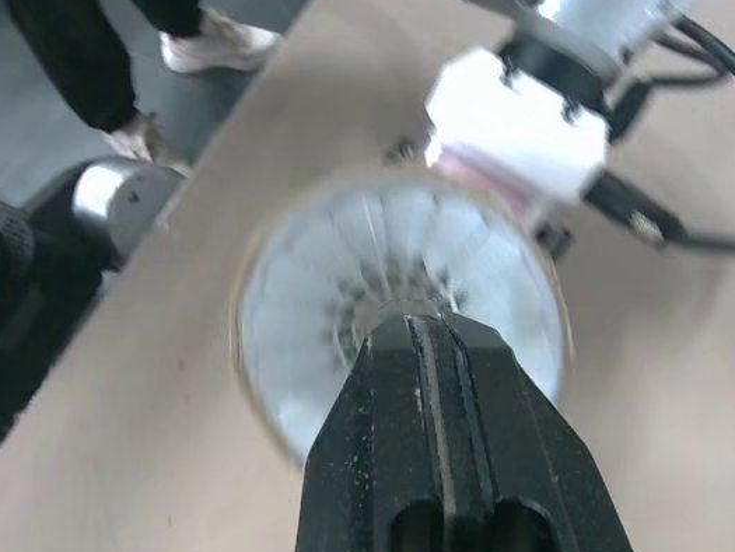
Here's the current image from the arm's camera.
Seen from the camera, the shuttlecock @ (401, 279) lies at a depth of 12.8 cm.
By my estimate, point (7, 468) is 23.8 cm from the camera.
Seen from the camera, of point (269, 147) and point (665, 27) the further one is point (269, 147).
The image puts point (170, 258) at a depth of 27.3 cm.
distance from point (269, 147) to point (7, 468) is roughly 19.4 cm
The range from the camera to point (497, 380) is 6.9 cm.
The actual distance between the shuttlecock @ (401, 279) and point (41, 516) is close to 20.5 cm.
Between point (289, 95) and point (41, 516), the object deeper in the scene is point (289, 95).
